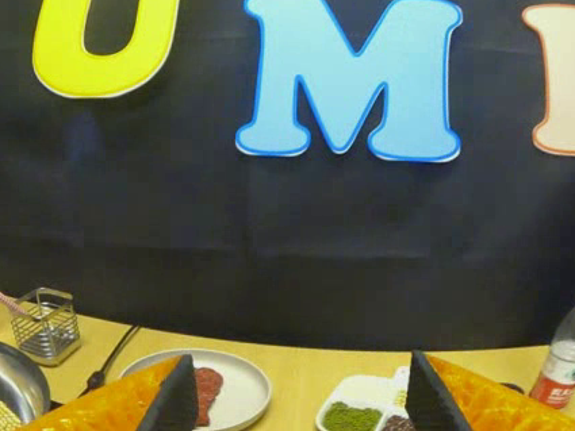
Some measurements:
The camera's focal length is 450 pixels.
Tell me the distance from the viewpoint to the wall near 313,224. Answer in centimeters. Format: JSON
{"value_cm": 69.6}
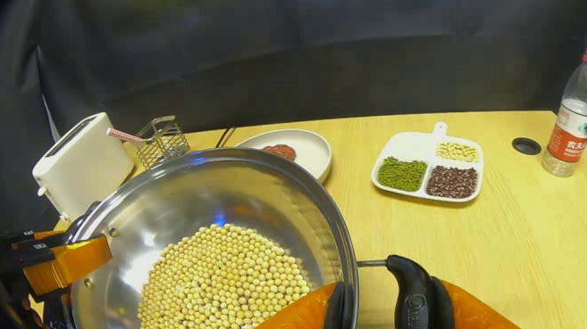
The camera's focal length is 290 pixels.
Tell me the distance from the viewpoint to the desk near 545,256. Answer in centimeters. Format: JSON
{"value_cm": 21.7}
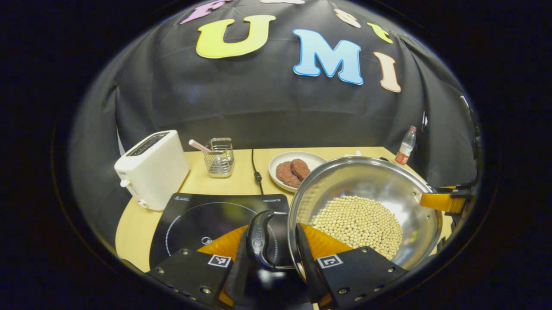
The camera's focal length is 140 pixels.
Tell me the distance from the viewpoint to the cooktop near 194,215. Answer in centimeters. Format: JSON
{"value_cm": 22.3}
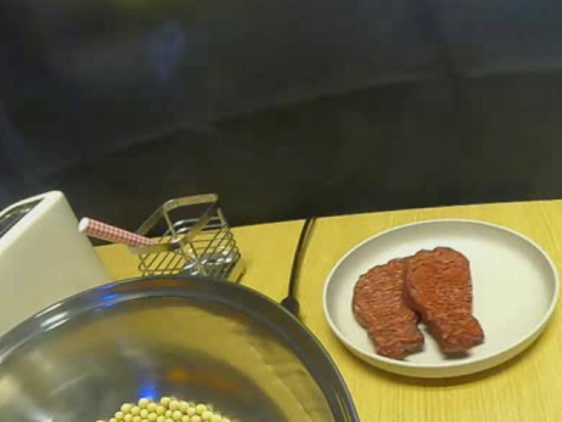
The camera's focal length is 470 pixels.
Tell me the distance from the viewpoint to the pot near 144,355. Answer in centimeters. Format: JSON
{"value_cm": 25.4}
